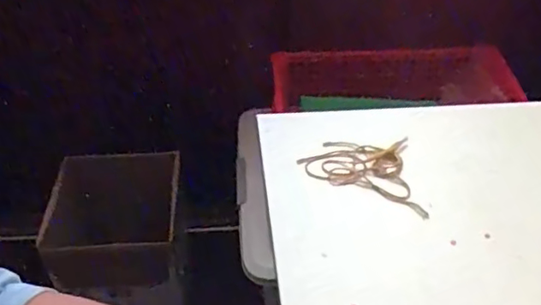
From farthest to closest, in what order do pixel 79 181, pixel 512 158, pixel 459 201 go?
pixel 79 181
pixel 512 158
pixel 459 201

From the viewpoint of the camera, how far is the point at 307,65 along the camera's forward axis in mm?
1123

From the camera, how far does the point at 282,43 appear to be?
1.08 meters

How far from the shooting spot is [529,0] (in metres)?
1.13

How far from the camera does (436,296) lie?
1.542 feet

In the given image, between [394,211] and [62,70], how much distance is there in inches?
15.07

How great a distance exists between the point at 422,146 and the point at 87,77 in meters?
0.37

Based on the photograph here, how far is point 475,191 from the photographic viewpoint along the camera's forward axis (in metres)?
0.57

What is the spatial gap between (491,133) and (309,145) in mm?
208

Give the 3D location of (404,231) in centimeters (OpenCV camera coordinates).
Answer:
(12.3, 7.2, 52.3)

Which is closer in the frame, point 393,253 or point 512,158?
point 393,253

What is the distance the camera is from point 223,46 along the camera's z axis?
872mm

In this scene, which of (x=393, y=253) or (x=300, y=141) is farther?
(x=300, y=141)

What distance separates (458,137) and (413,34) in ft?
1.86

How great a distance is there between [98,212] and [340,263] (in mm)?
493

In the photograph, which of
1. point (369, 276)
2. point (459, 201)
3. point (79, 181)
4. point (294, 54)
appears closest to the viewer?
point (369, 276)

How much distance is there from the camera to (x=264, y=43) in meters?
1.01

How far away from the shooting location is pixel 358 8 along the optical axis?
1.09 meters

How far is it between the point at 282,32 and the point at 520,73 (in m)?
0.51

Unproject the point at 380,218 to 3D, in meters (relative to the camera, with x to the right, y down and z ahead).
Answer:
(0.103, 0.061, 0.535)

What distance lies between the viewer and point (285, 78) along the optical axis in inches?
43.50

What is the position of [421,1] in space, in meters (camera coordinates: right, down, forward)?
(0.293, -0.293, 1.109)

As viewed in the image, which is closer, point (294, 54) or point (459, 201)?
point (459, 201)
